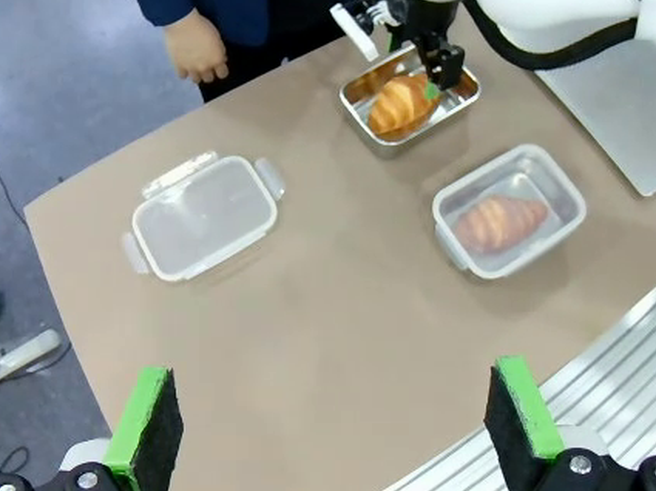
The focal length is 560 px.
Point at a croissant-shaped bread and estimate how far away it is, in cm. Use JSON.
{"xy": [500, 221], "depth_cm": 73.7}
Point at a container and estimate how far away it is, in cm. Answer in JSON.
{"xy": [525, 173], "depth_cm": 75.9}
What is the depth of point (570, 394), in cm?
78.6
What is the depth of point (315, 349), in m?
0.684
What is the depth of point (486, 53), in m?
0.868
